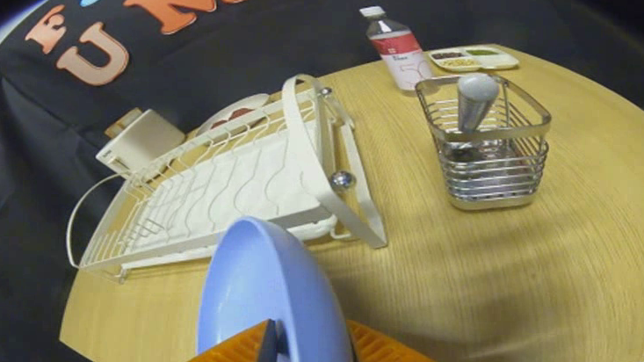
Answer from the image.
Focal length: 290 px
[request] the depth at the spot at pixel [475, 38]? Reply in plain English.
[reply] The camera sees the spot at pixel [475, 38] at a depth of 504 millimeters.
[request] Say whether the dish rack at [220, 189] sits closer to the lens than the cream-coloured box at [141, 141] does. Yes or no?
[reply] Yes
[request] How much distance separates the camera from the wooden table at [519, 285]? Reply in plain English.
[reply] The wooden table at [519, 285] lies at roughly 176 millimeters from the camera.
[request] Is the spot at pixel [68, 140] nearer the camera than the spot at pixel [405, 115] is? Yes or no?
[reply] No
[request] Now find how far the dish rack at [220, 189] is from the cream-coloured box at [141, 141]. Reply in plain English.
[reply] The segment joining the cream-coloured box at [141, 141] and the dish rack at [220, 189] has a length of 325 millimeters.
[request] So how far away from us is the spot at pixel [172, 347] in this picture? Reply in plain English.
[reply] The spot at pixel [172, 347] lies at roughly 254 millimeters from the camera.
